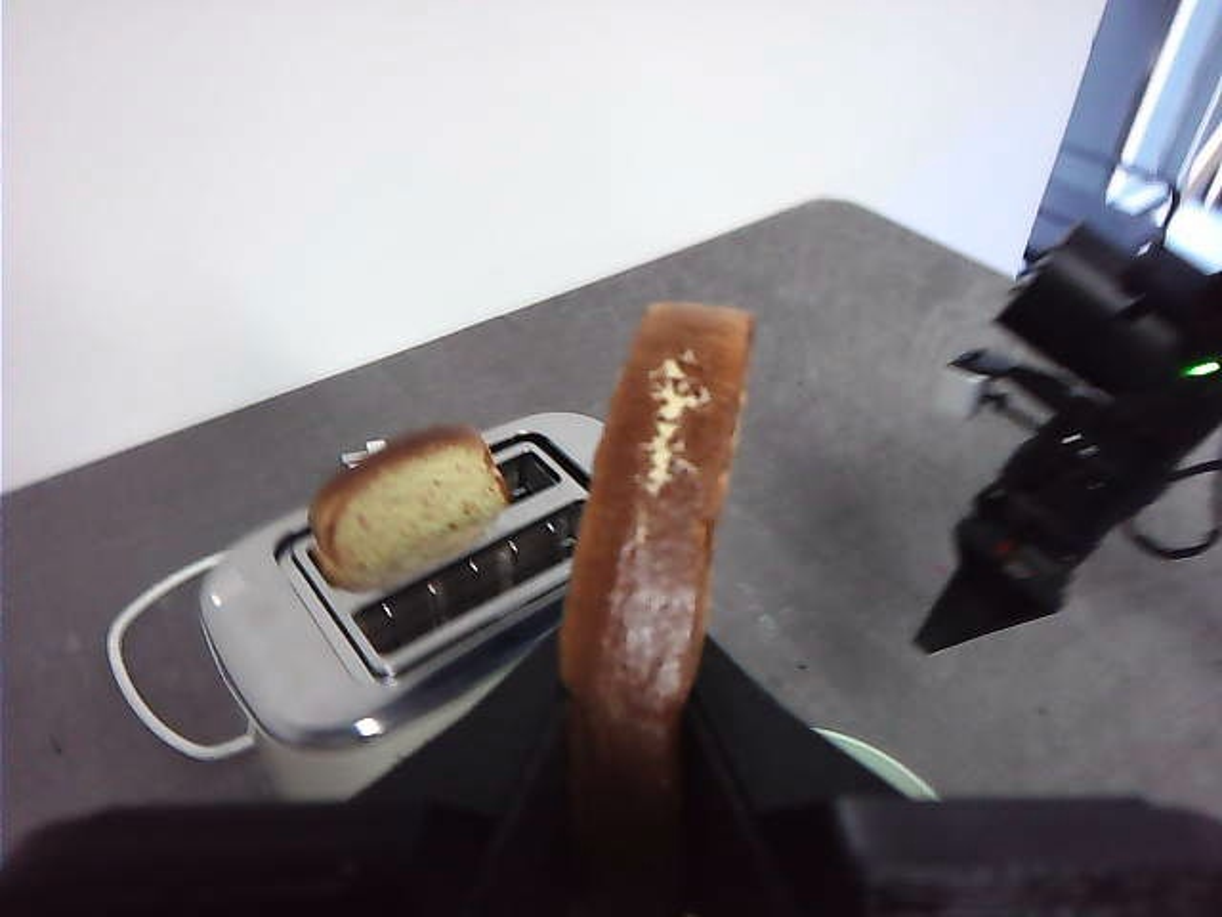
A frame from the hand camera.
How wide should I open the fingers to get around the bread at (422, 497)?
It's about 6.6 cm across.
